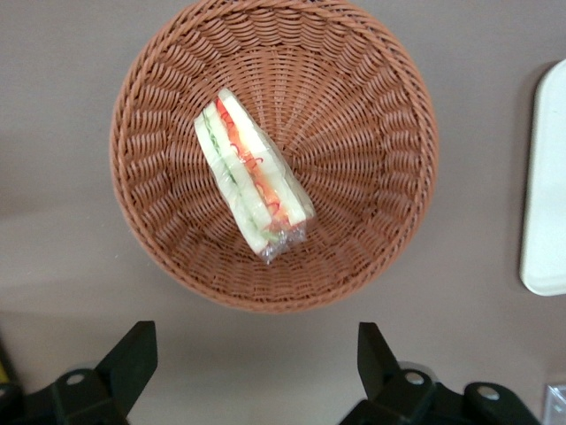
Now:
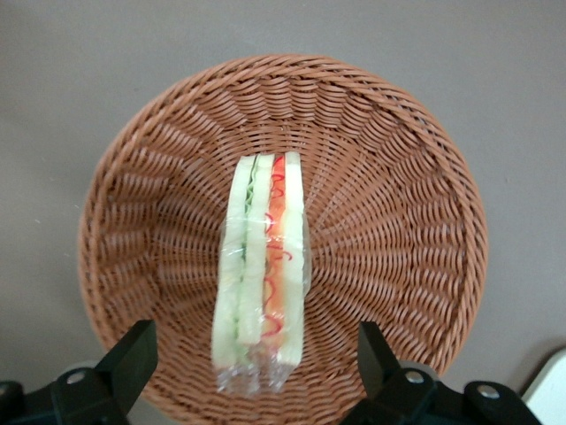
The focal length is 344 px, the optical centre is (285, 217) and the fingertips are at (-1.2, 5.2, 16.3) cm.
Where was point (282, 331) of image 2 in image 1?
[281, 205]
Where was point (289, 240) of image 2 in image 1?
[254, 149]
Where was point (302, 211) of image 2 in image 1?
[252, 125]
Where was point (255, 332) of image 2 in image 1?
[265, 217]
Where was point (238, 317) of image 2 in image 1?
[251, 217]
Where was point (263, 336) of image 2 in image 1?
[272, 216]
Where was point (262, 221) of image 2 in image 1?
[231, 151]
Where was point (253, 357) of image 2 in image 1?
[274, 232]
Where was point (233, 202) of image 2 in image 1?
[206, 153]
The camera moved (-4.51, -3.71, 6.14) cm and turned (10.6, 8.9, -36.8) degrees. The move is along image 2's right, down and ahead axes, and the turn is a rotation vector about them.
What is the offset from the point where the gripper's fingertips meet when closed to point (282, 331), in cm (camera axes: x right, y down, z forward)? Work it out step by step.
In image 1: (281, 205)
Lens distortion: small
With the camera's turn undone = (281, 205) rotated by (-10.6, -8.9, 36.8) degrees = (218, 248)
Shift in y = 248 - 331 = -83 px
Pixels from centre = 248 - 217 = 31 px
Depth = (focal length × move down - pixels from centre × move ahead) / shift = (344 × (-3.71) - 31 × 6.14) / (-83) = (-1276.24 - 190.34) / (-83) = -1466.58 / (-83) = 17.7 cm
Right of the camera = (x - centre x) × depth / focal length = (282 - 285) × 17.7 / 344 = -0.2 cm
Down from the camera = (y - centre y) × depth / focal length = (331 - 217) × 17.7 / 344 = 5.9 cm
From the fingertips = (right, down, depth) - fingertips = (-0.2, 5.9, 17.7) - (-1.2, 5.2, 16.3) = (1.0, 0.7, 1.4) cm
Between the fingers? maybe
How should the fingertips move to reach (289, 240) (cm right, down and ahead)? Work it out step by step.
In image 1: (254, 149)
Lens distortion: small
With the camera's turn undone = (254, 149) rotated by (-10.6, -8.9, 36.8) degrees = (231, 187)
Shift in x = 231 - 289 = -58 px
Pixels from centre = 231 - 285 = -54 px
Depth = (focal length × move right - pixels from centre × move ahead) / shift = (344 × (-4.51) - (-54) × 6.14) / (-58) = (-1551.44 - (-331.56)) / (-58) = -1219.88 / (-58) = 21.0 cm
Right of the camera = (x - centre x) × depth / focal length = (289 - 285) × 21.0 / 344 = 0.2 cm
Down from the camera = (y - centre y) × depth / focal length = (240 - 217) × 21.0 / 344 = 1.4 cm
From the fingertips = (right, down, depth) - fingertips = (0.2, 1.4, 21.0) - (-1.2, 5.2, 16.3) = (1.4, -3.8, 4.7) cm
Between the fingers? no
